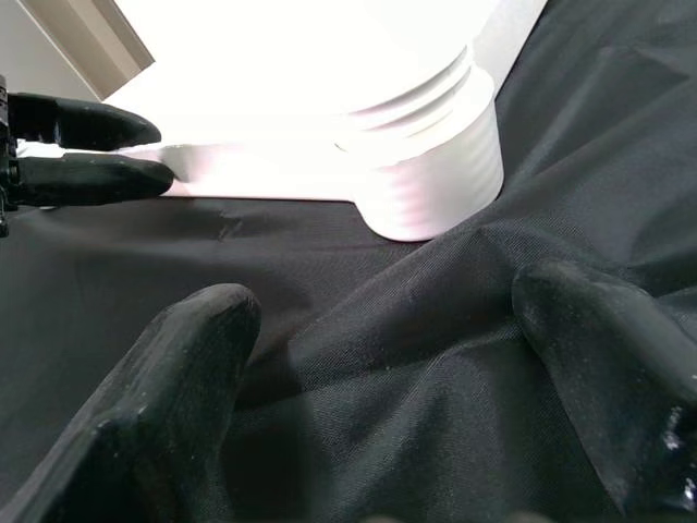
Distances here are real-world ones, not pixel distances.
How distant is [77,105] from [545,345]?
0.261 m

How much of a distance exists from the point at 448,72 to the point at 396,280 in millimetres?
47

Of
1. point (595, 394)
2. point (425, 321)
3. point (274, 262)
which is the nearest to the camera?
point (595, 394)

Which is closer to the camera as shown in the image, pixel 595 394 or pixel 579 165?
pixel 595 394

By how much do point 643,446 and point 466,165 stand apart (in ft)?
0.220

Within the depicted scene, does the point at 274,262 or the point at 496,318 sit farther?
the point at 274,262

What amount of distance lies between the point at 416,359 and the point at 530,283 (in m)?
0.030

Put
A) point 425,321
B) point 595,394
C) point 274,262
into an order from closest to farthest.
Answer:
point 595,394 < point 425,321 < point 274,262

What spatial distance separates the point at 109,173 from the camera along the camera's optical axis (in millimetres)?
211

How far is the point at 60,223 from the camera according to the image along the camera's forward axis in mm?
255

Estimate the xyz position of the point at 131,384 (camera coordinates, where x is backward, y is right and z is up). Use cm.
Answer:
(-6.2, -3.1, -1.9)

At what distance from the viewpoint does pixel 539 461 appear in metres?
0.080

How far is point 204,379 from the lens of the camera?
0.072 m

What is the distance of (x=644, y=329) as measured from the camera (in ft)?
0.212

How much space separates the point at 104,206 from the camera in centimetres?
26.1

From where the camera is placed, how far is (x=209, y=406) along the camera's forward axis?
0.072 meters

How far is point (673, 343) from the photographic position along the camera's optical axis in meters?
0.061

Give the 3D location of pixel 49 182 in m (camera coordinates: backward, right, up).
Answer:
(-0.202, -0.138, 0.033)

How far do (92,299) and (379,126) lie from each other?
0.151 metres

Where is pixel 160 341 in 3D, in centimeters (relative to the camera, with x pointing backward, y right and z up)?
(-7.0, -3.0, -1.4)

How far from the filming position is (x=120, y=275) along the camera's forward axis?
0.620 ft

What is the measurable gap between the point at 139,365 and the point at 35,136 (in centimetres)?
23.4

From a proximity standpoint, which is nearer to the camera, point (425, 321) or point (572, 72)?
point (425, 321)
